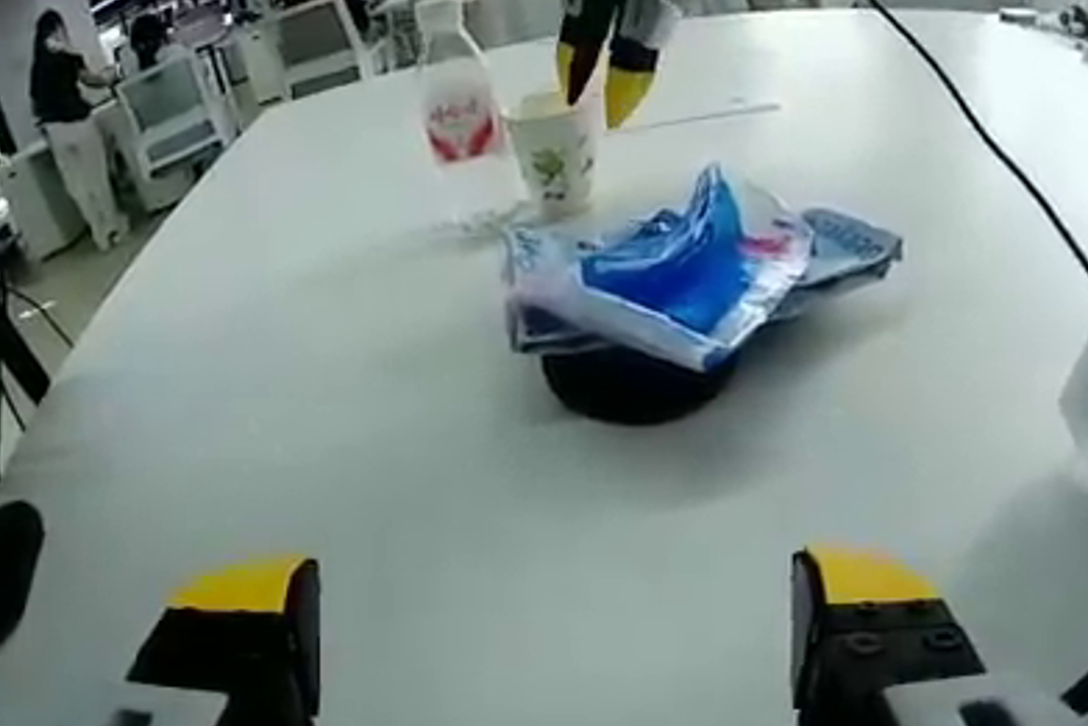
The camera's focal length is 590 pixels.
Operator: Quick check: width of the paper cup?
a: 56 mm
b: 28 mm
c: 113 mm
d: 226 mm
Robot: a: 56 mm
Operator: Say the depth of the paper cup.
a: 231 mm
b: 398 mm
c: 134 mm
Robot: b: 398 mm
